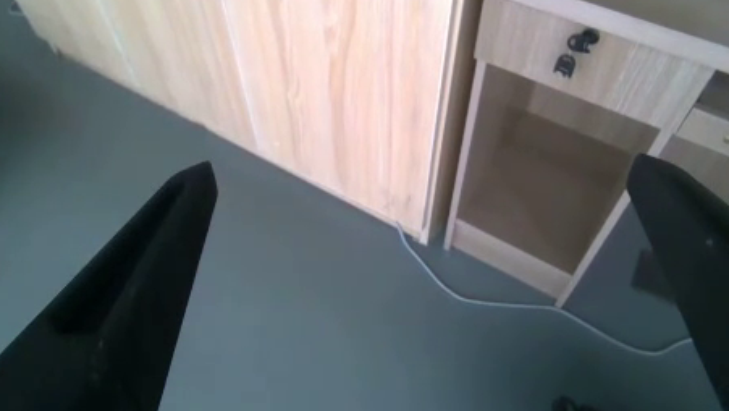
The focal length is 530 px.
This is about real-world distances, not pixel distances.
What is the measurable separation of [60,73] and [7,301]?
2.264 ft

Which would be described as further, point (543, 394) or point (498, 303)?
point (498, 303)

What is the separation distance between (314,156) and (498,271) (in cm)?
47.3

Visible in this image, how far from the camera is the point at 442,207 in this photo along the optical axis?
1.102 m

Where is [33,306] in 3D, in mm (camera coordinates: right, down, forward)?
(-675, 206, 1108)

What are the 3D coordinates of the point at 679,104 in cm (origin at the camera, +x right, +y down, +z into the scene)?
(39.2, -12.5, 66.0)

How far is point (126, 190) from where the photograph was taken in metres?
1.281

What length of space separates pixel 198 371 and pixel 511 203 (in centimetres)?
71.6

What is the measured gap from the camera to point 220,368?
3.446 feet

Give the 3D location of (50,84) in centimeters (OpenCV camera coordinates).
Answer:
(-85.6, -32.9, 147.6)

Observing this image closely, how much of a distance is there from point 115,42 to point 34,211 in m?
0.431

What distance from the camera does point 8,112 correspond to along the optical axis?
141.3 centimetres

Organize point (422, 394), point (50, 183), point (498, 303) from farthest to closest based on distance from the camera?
point (50, 183) → point (498, 303) → point (422, 394)

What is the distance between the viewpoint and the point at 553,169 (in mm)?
1186

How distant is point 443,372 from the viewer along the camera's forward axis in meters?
1.054

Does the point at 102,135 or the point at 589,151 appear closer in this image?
the point at 589,151

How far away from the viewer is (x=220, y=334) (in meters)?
1.090

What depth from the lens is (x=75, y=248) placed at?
3.901ft

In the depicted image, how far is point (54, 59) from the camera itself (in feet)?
5.029

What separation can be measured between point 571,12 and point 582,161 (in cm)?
63.1

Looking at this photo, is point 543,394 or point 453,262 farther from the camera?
point 453,262

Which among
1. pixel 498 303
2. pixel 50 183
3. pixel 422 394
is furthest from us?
pixel 50 183

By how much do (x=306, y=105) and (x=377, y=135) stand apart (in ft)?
0.520
